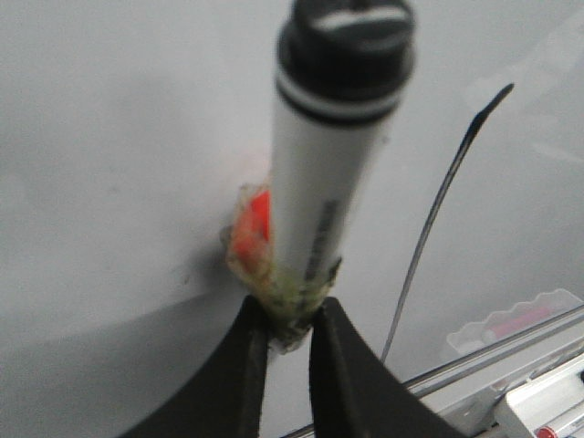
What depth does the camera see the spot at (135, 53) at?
0.083 m
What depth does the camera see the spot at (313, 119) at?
0.087 m
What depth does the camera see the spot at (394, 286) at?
0.181 m
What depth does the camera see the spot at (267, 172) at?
0.116 m
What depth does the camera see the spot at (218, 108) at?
0.098 m
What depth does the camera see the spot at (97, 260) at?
0.106 m
